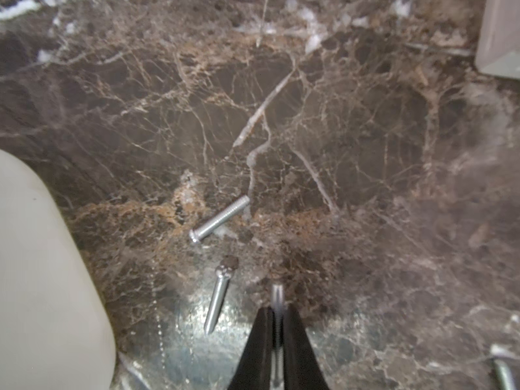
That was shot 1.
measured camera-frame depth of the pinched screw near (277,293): 110 mm
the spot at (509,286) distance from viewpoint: 100 mm
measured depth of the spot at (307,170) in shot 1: 108 mm
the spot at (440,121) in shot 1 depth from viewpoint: 100 mm
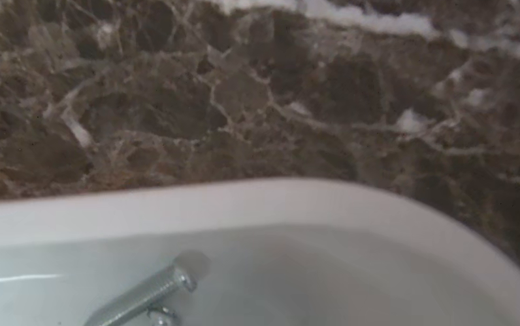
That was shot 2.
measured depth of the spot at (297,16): 136 mm
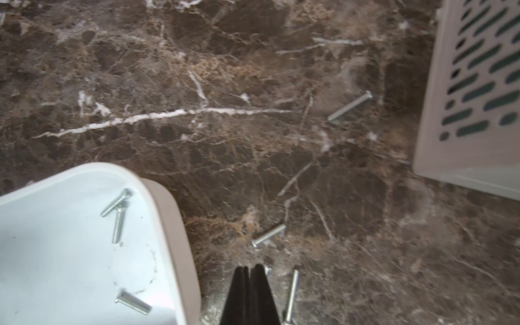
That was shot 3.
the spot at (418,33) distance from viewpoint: 208 mm
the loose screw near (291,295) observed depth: 186 mm
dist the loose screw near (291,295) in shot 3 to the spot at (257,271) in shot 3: 120 mm
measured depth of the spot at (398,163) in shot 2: 139 mm
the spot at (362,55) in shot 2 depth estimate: 139 mm
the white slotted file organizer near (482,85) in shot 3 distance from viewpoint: 151 mm
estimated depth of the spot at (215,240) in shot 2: 122 mm
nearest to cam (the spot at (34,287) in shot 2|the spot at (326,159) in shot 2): the spot at (34,287) in shot 2
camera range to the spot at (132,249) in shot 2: 116 mm
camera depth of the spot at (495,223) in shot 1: 99 mm
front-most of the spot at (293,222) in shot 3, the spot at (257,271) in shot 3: the spot at (257,271) in shot 3
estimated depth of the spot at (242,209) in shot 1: 109 mm
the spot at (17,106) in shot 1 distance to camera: 123 mm
